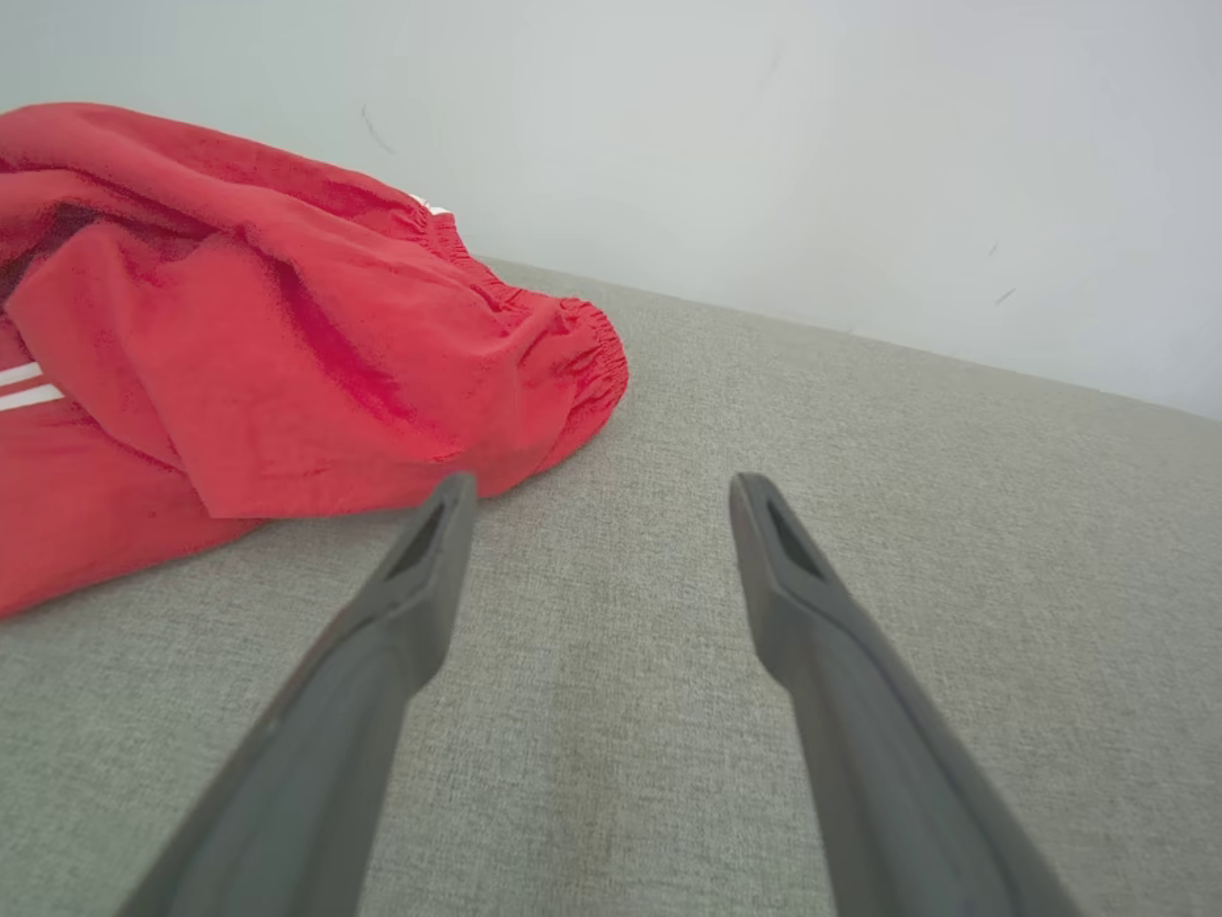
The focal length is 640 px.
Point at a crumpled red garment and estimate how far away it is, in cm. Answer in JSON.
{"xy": [256, 354], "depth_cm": 17.4}
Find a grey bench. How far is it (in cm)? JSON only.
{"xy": [1069, 602], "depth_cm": 24.2}
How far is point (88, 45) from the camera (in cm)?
50.0
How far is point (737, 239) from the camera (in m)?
0.54
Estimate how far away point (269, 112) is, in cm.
51.9
